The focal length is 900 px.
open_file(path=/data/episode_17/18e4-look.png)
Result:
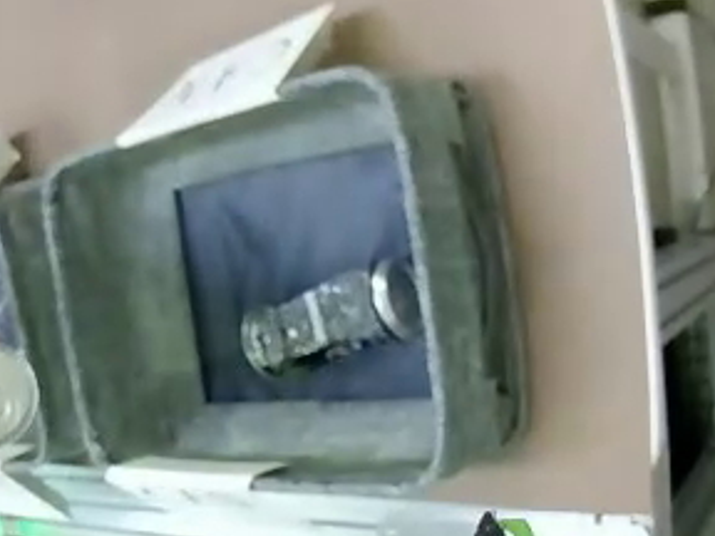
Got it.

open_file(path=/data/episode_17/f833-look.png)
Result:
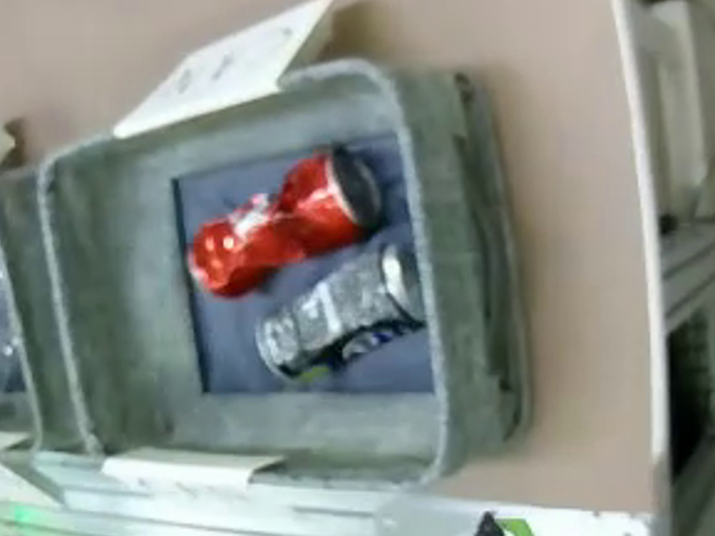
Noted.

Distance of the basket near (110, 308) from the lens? 63.0 cm.
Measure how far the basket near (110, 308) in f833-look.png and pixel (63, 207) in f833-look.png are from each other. Around 8.3 cm, point to point.
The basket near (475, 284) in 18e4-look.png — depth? The basket near (475, 284) in 18e4-look.png sits about 48.6 cm away.
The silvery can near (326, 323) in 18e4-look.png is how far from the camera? 55.2 cm, roughly.
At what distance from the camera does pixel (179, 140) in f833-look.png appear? 61.3 cm or so.
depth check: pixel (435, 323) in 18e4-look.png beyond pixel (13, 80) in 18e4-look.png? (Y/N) N
